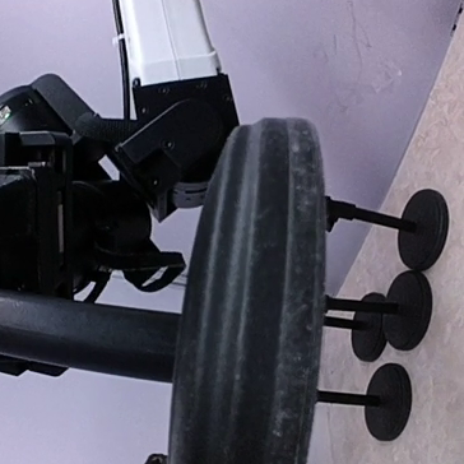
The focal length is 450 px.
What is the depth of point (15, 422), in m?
0.68
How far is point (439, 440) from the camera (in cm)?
44.8
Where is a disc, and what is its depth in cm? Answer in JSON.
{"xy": [250, 340], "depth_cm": 5.3}
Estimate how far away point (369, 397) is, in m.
0.58
